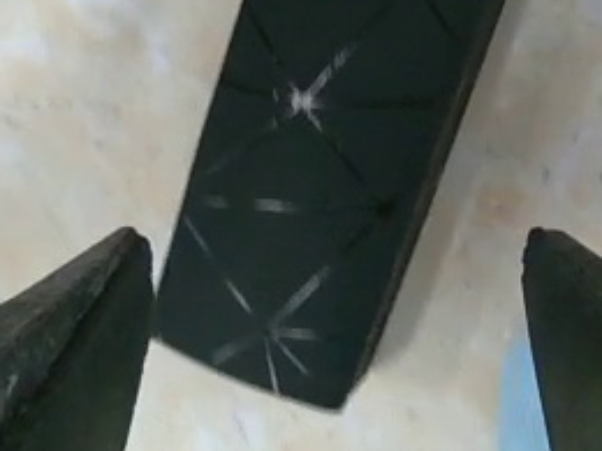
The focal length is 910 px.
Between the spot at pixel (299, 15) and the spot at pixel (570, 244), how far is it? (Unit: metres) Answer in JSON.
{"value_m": 0.095}
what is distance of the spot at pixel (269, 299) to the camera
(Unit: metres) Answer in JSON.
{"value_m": 0.219}
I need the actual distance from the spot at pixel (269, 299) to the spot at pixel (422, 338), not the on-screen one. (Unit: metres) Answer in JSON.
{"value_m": 0.050}
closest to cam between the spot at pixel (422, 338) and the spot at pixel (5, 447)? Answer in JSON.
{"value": "spot at pixel (5, 447)"}
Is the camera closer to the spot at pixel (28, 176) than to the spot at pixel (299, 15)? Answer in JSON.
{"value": false}
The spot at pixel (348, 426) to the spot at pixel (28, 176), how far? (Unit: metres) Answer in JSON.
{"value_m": 0.123}
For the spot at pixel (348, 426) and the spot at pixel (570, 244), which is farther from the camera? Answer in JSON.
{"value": "spot at pixel (348, 426)"}
